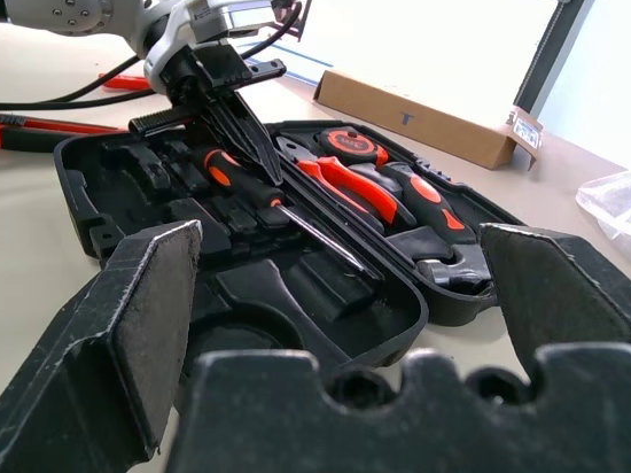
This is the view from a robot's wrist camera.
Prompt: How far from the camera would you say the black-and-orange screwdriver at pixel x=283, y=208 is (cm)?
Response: 29.4

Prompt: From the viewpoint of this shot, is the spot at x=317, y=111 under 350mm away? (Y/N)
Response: N

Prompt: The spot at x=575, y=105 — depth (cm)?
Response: 93.8

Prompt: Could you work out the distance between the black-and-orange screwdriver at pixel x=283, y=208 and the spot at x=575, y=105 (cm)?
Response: 89.6

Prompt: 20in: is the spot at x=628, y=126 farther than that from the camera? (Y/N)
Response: Y

